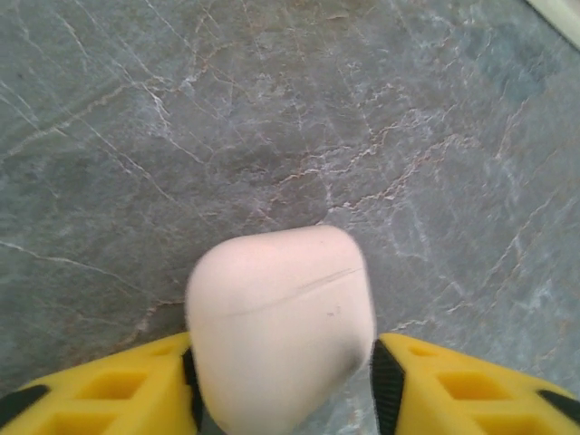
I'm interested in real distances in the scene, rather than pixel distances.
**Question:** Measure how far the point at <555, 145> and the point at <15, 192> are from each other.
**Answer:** Around 26.8cm.

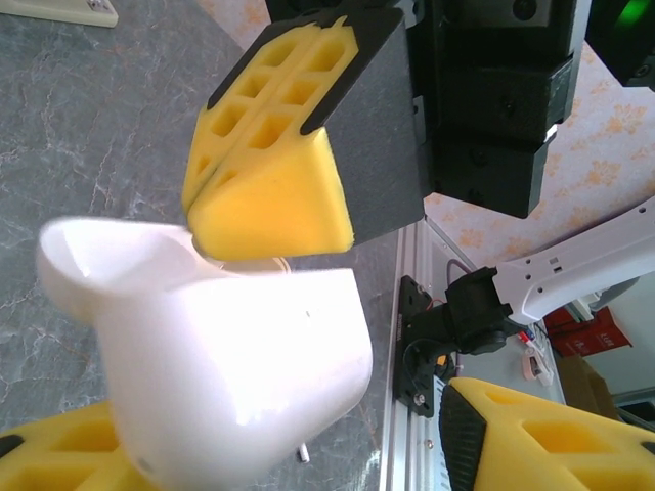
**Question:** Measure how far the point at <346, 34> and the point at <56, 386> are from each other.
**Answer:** Around 26.1cm.

